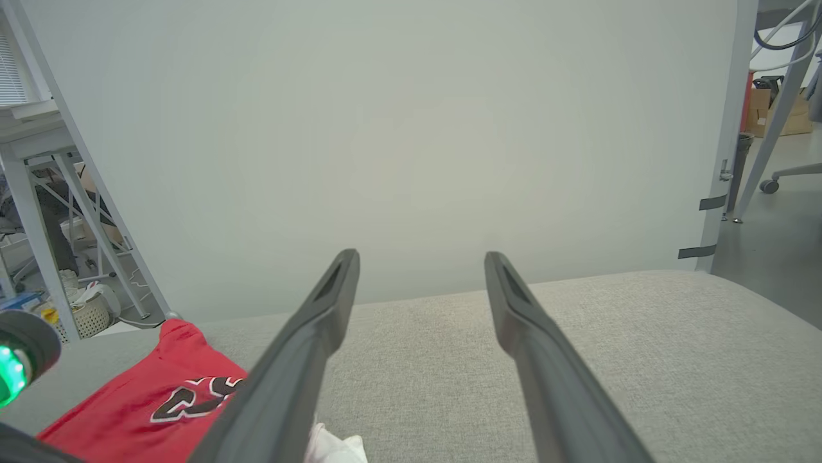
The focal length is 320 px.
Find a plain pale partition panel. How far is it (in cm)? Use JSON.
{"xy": [411, 128], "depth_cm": 50.7}
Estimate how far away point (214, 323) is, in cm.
45.5
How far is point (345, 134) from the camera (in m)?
0.521
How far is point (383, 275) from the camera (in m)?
0.621
